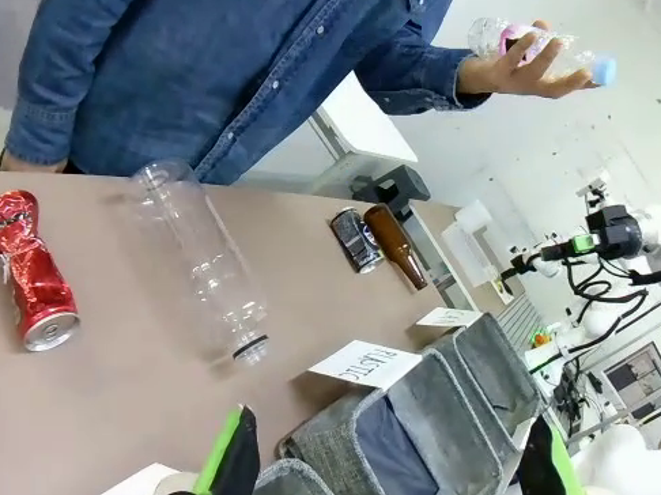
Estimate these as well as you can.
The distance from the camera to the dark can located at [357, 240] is 84.4 cm.
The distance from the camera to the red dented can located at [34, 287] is 32.4 cm.
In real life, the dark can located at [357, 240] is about 11.4 cm long.
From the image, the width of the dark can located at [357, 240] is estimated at 5.8 cm.
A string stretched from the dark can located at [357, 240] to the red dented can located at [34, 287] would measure 58.6 cm.
